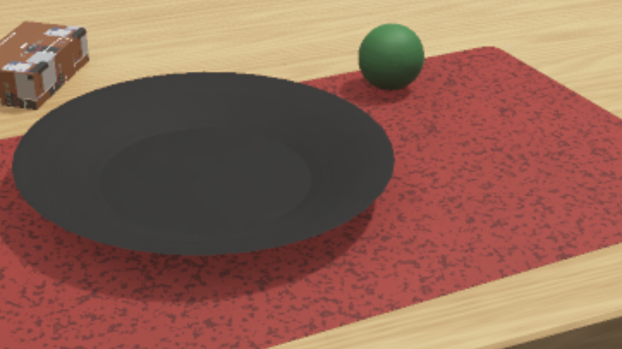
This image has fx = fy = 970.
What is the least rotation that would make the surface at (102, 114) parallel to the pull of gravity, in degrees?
67 deg.
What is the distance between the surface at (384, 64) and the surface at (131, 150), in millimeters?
159 mm.
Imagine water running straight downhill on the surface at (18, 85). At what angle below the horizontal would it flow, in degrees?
90 deg.
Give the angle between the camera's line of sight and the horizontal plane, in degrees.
30 deg.
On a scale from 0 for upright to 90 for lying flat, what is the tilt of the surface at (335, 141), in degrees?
67 deg.
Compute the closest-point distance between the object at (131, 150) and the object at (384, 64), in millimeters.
44 mm.
